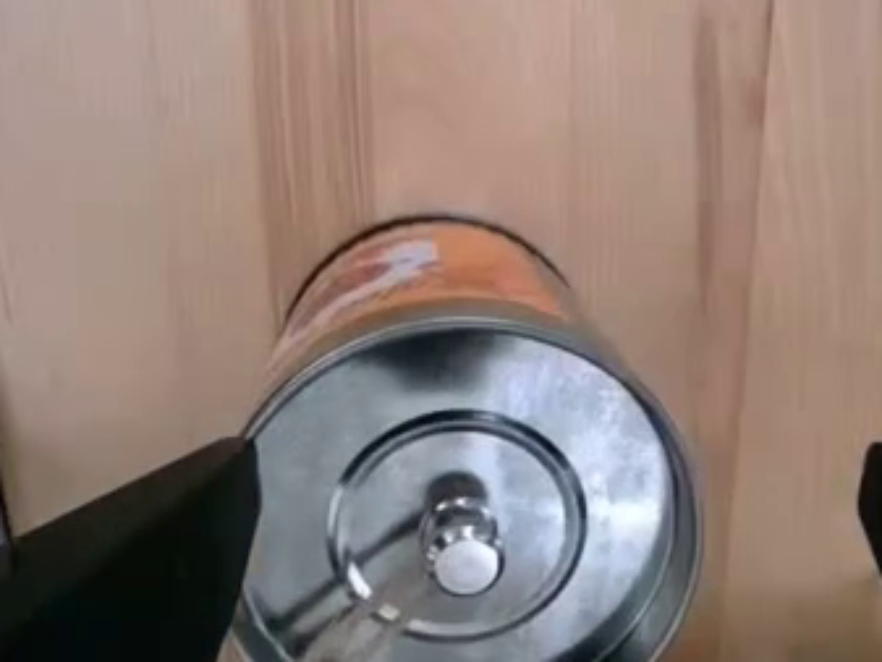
Operator: The gripper must shift which way to line up with the tin can located at (475, 459), left or right?
Robot: Left, that's it.
Operator: How much approach distance remains between the fingertips and the tin can located at (475, 459), in mm? No need to be exact.
Robot: Looks like 18mm.
